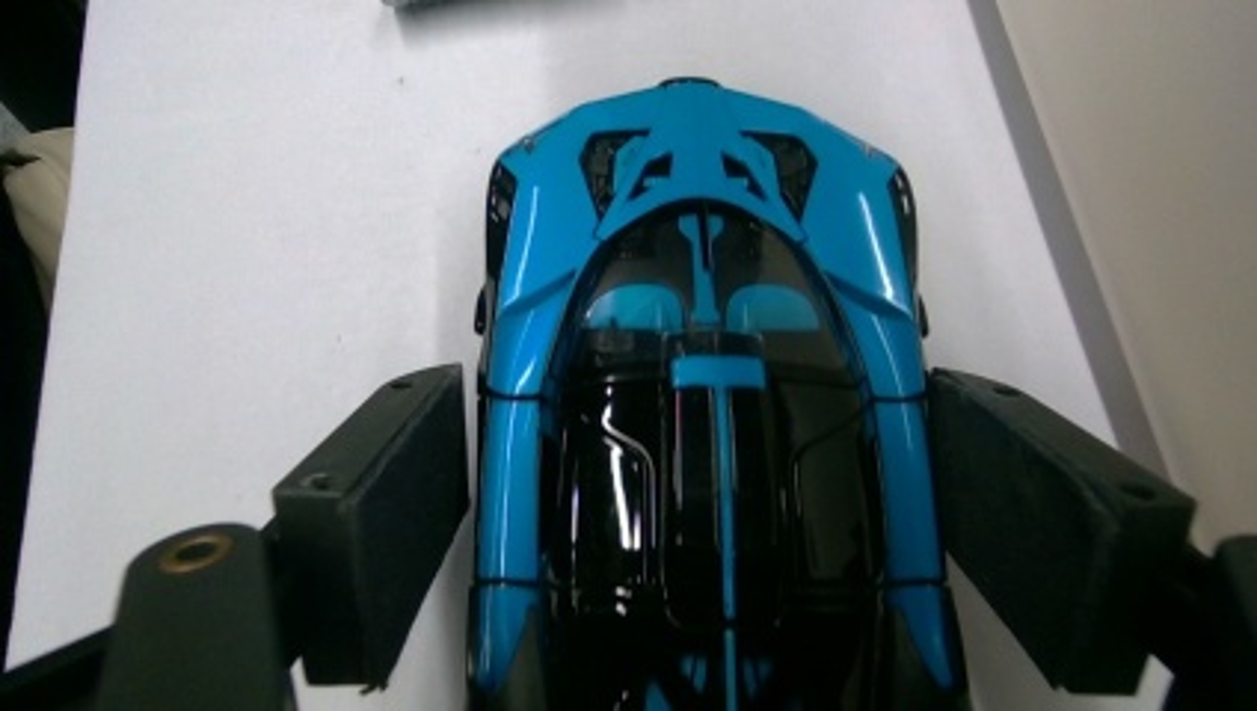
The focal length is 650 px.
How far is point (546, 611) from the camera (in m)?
0.07
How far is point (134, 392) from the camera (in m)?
0.11
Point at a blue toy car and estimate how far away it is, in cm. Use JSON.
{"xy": [710, 549], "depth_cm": 6.8}
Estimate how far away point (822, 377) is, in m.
0.08
